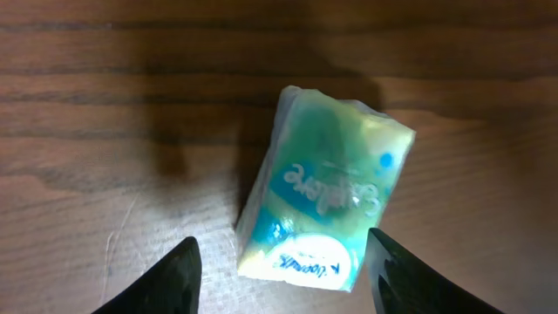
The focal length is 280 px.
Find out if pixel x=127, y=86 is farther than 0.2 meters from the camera no
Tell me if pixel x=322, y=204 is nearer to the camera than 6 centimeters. no
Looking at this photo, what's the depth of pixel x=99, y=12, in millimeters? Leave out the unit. 104
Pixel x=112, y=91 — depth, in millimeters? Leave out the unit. 110
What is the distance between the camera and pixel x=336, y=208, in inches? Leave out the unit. 4.2
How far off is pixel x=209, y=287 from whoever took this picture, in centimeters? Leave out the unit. 13.4
